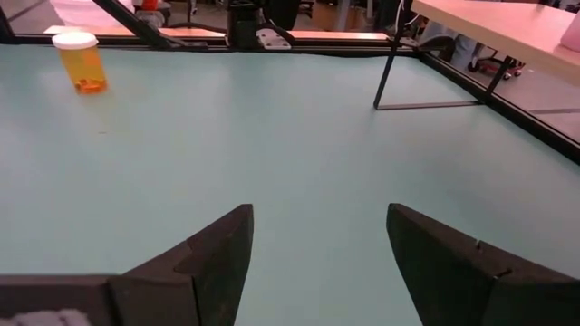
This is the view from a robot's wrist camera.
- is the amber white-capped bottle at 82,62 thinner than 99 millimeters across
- yes
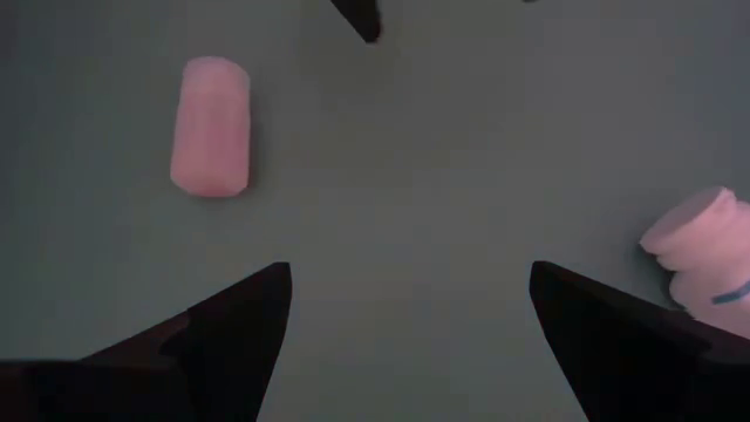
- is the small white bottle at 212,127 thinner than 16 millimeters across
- no
